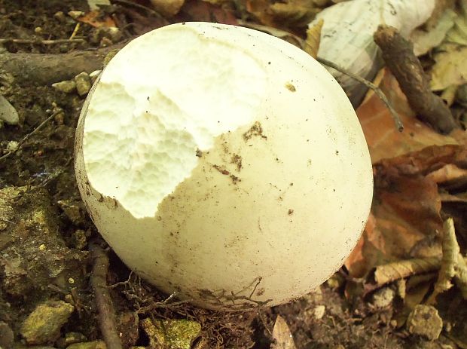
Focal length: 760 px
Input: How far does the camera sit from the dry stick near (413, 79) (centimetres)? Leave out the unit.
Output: 57.4
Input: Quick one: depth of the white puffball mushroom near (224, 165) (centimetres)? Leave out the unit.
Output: 37.8
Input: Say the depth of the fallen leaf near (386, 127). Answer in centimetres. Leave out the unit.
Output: 58.8
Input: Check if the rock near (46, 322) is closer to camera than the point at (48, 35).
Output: yep
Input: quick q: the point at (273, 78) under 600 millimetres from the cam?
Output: yep
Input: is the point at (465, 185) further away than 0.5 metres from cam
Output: yep
